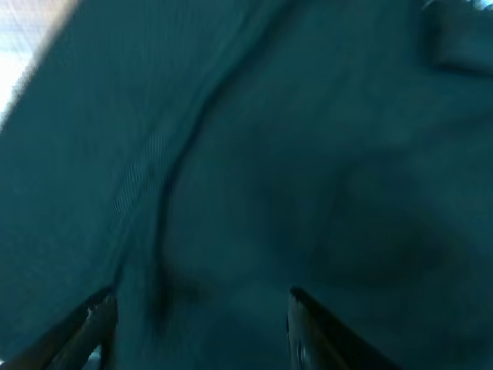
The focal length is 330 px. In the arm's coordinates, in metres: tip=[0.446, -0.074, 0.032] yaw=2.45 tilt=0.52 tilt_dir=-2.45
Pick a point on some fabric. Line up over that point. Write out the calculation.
Fabric: at (247, 152)
Going straight down, the gripper lands at: (192, 273)
Gap right in the image ≈ 0.023 m
Gap up in the image ≈ 0.050 m
Image right, in the arm's axes = (cos(yaw), sin(yaw)) = (cos(2.45), sin(2.45)) = (-0.770, 0.638)
Image up, in the arm's axes = (-sin(yaw), cos(yaw)) = (-0.638, -0.770)
Move = gap right × image right + gap up × image up = 0.023 × (-0.770, 0.638) + 0.050 × (-0.638, -0.770) = (-0.050, -0.024) m
New position = tip + move = (0.446, -0.074) + (-0.050, -0.024) = (0.396, -0.098) m
Distance to move = √((-0.050)² + (-0.024)²) = 0.055 m
Already lined up (within 0.02 m)? 0.055 ≥ 0.02, so no
